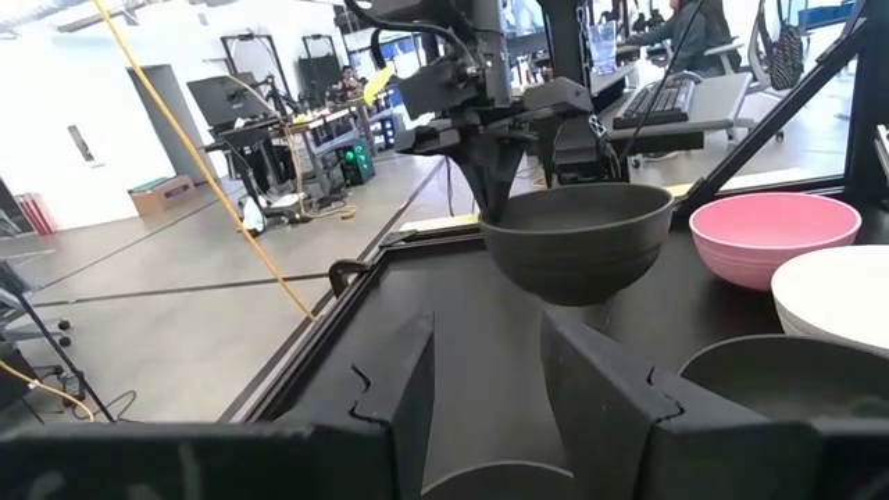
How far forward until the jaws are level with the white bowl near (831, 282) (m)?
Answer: Approx. 0.268 meters.
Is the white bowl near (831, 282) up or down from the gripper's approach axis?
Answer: You'd move down.
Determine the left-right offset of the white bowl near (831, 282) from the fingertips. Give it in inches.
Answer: My estimate is 13.0 inches to the right.
